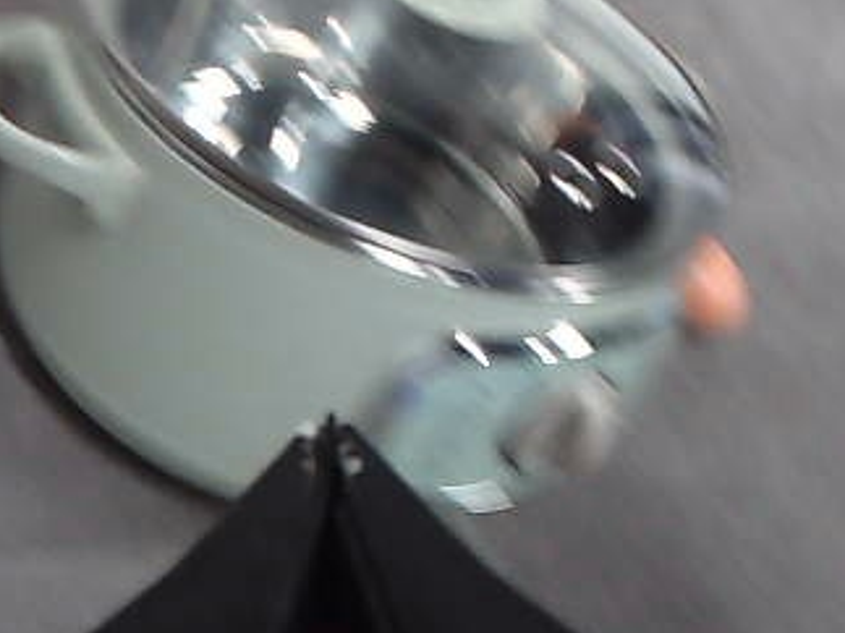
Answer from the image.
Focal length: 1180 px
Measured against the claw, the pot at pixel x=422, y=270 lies right.
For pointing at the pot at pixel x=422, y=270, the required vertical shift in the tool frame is down.
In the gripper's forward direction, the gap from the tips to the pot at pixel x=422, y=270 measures 182 mm.
